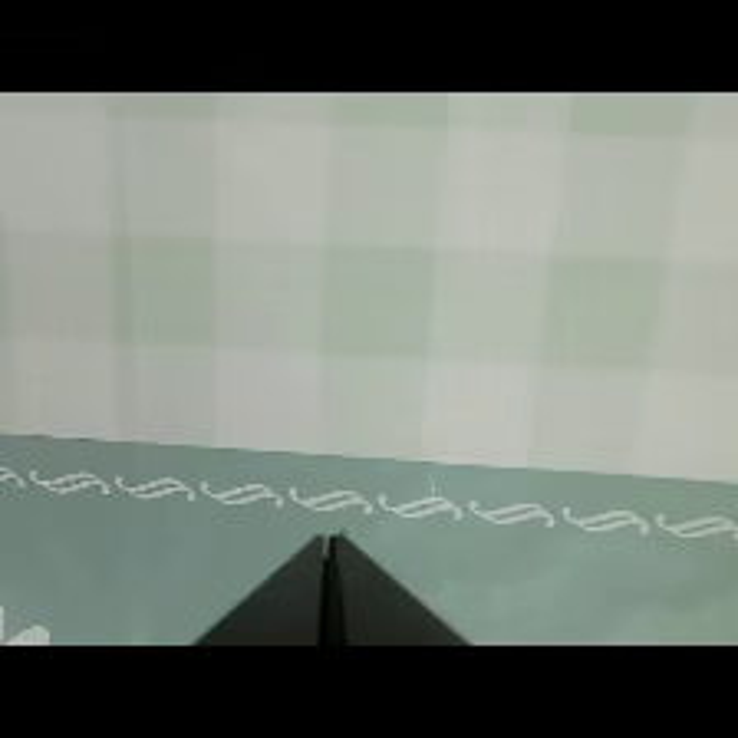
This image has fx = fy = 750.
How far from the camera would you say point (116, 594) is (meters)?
0.342 meters
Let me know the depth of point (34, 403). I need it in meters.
0.316 meters
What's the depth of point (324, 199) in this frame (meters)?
0.281 meters
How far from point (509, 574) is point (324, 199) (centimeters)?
17.4 centimeters
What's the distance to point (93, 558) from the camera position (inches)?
13.3 inches
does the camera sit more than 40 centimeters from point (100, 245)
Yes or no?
no
